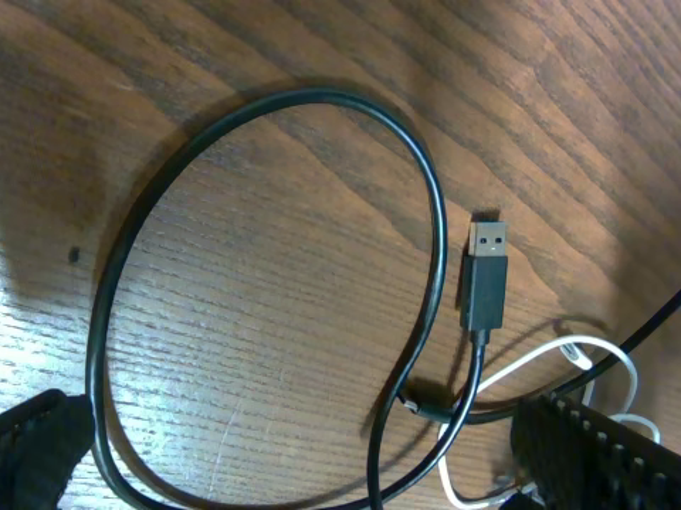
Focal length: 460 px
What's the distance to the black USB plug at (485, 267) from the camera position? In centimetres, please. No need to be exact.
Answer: 16
